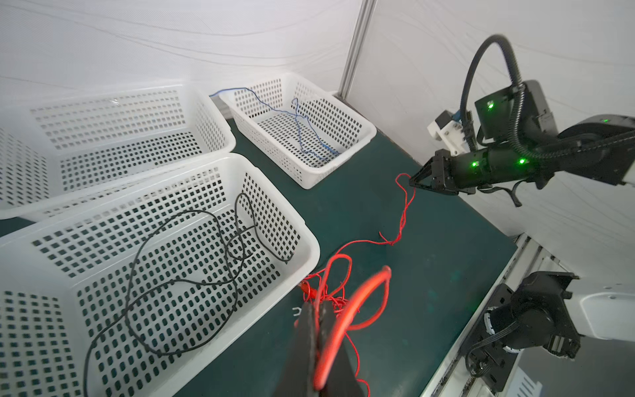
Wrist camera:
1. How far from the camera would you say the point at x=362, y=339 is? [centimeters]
37.1 cm
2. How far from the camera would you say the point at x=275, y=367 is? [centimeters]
32.7 cm
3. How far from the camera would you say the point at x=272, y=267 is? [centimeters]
41.2 cm
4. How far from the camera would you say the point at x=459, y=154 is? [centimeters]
40.0 cm
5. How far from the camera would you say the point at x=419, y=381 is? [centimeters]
35.0 cm
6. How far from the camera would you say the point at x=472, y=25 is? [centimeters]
53.7 cm
